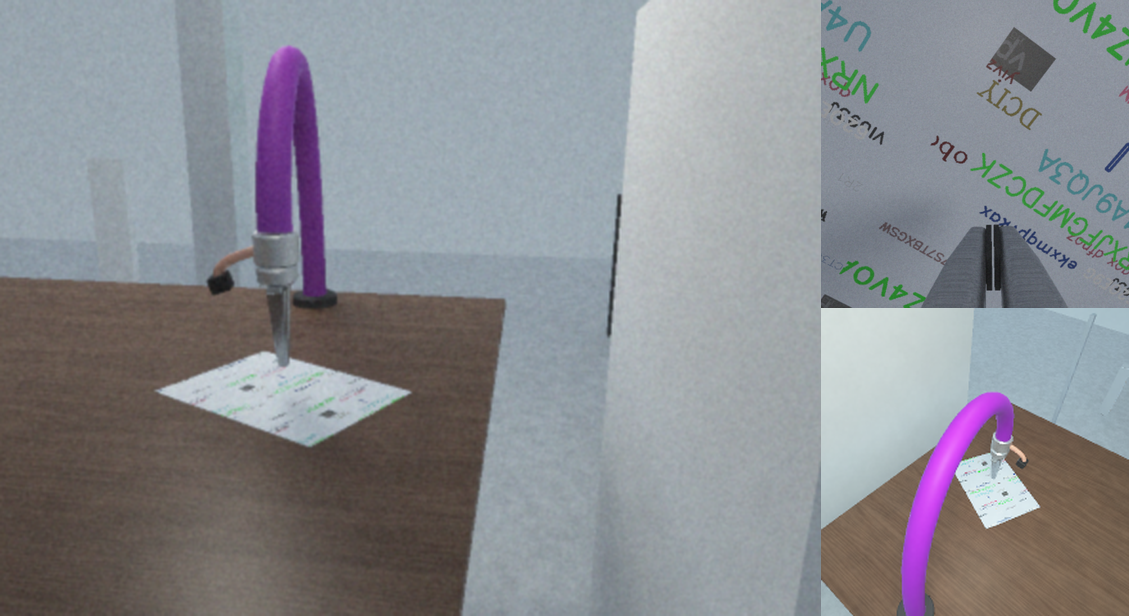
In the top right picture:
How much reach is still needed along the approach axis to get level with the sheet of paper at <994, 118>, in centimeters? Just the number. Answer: 3.8
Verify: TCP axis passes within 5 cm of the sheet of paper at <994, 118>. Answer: yes
